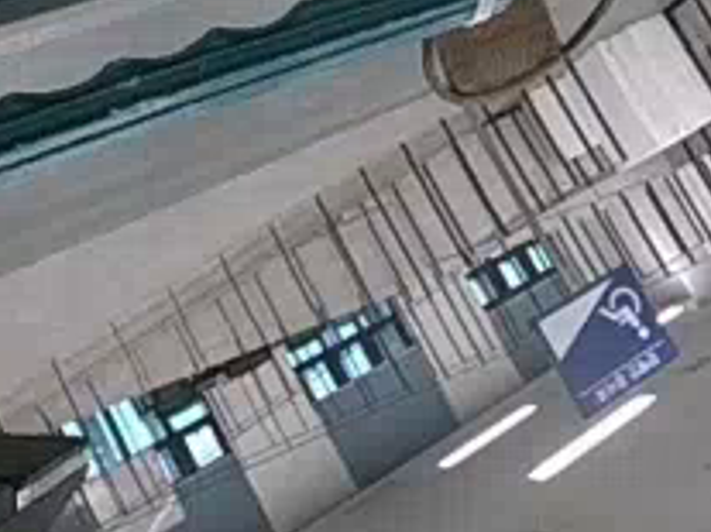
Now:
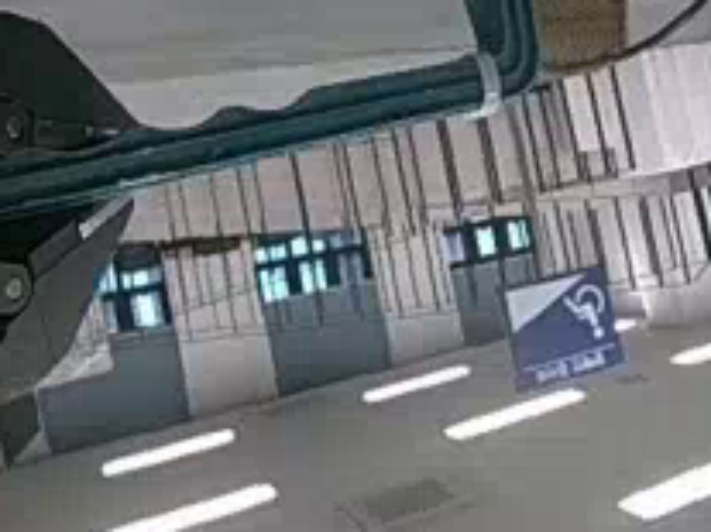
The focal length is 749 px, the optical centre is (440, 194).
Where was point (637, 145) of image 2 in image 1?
[622, 135]
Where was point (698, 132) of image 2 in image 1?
[678, 103]
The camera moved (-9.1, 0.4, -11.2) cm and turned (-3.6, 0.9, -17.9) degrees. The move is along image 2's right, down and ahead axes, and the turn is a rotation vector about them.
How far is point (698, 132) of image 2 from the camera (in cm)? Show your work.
In image 1: (678, 103)
Lens distortion: small
Corrected for the turn = (678, 103) rotated by (3.6, -0.9, 17.9) degrees = (690, 132)
Disparity in x = 690 - 698 = -8 px, too small to triangulate
Depth by eye: about 522.1 cm
